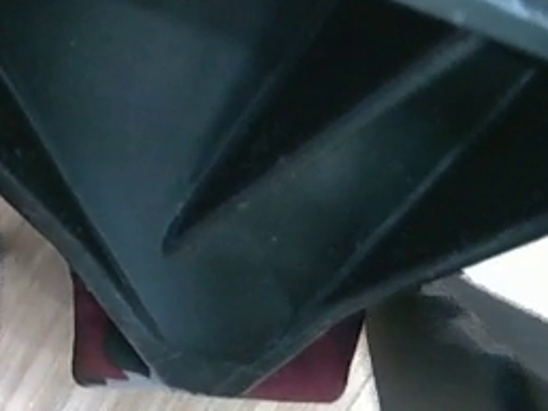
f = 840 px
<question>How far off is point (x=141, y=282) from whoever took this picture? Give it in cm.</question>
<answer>9.7 cm</answer>
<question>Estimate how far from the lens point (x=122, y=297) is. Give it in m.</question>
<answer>0.096 m</answer>
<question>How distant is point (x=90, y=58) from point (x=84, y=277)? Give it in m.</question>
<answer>0.032 m</answer>
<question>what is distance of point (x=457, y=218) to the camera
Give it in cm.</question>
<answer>8.5 cm</answer>
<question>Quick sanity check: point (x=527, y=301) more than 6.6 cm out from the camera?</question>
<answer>yep</answer>
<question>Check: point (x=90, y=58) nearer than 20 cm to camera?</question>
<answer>yep</answer>
